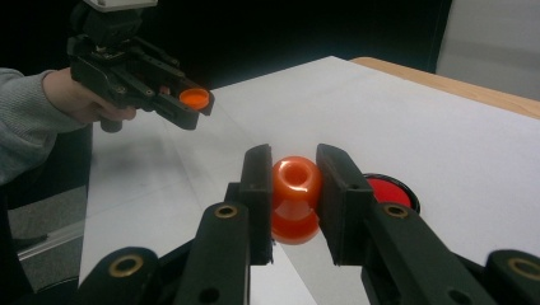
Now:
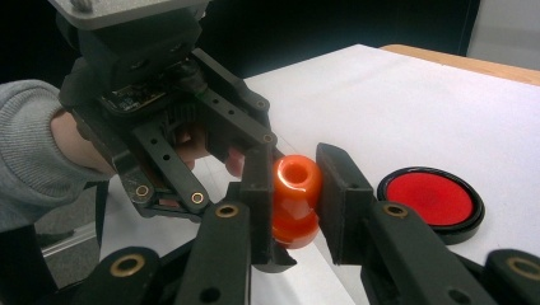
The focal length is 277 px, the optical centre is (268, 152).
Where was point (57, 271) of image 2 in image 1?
[30, 277]
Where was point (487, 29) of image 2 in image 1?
[454, 43]
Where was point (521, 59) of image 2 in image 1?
[484, 71]
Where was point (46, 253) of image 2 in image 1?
[19, 257]
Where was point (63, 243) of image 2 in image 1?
[35, 248]
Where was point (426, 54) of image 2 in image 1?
[391, 67]
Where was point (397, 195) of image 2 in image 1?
hidden
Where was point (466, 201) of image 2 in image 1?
[406, 203]
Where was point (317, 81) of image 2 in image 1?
[291, 92]
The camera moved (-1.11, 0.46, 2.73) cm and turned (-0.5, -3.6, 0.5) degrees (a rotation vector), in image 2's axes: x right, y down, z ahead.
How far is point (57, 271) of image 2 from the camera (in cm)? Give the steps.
Match in image 1: (30, 277)
Lens distortion: small
With the camera's turn undone = (30, 277) rotated by (0.5, 3.6, -0.5) degrees = (61, 270)
Disparity in x = 61 - 57 = 4 px, too small to triangulate
Estimated depth ≈ 106.3 cm
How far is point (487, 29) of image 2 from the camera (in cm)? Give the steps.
Match in image 1: (454, 43)
Lens distortion: small
With the camera's turn undone = (454, 43) rotated by (0.5, 3.6, -0.5) degrees = (480, 33)
Disparity in x = 480 - 487 = -7 px, too small to triangulate
Estimated depth ≈ 135.3 cm
